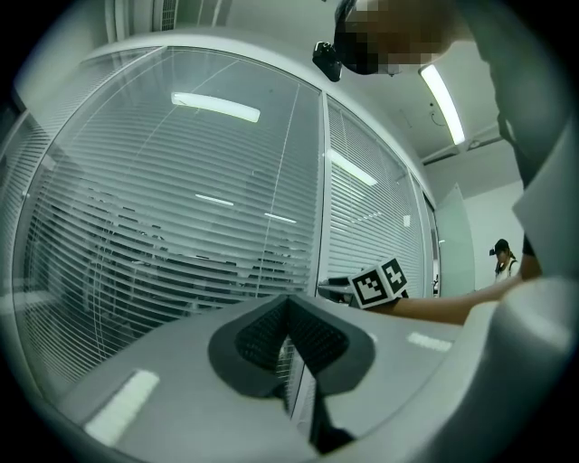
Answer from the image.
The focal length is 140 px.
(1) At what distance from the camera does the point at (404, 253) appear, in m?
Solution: I'd estimate 0.716 m.
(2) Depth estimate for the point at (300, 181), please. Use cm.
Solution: Its depth is about 45.4 cm.
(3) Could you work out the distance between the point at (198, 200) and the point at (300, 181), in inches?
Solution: Straight line: 12.6 in.
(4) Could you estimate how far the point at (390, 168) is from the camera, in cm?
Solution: 88.2 cm or so.
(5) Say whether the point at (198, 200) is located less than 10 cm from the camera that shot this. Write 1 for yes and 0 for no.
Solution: 0
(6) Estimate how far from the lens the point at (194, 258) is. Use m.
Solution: Roughly 0.275 m.
